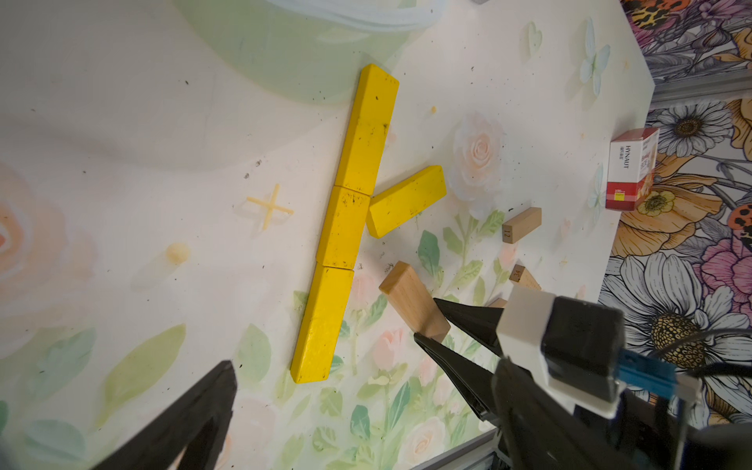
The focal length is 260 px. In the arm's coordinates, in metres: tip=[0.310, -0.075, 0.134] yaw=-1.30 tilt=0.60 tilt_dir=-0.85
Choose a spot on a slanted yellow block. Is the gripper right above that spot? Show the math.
Slanted yellow block: pixel (406, 201)
Going straight down, the gripper lands at: (280, 264)
Gap right in the picture ≈ 0.111 m
Gap up in the picture ≈ 0.039 m
Picture right, in the arm's axes = (cos(yaw), sin(yaw)) = (cos(-1.30), sin(-1.30)) = (0.267, -0.964)
Picture up, in the arm's axes = (-sin(yaw), cos(yaw)) = (0.964, 0.267)
Move = gap right * picture right + gap up * picture up = 0.111 * (0.267, -0.964) + 0.039 * (0.964, 0.267) = (0.067, -0.097) m
New position = tip + move = (0.310, -0.075) + (0.067, -0.097) = (0.377, -0.172) m
Distance to move = sqrt(0.067^2 + (-0.097)^2) = 0.118 m
Lined up (within 0.02 m)? 0.118 >= 0.02, so no
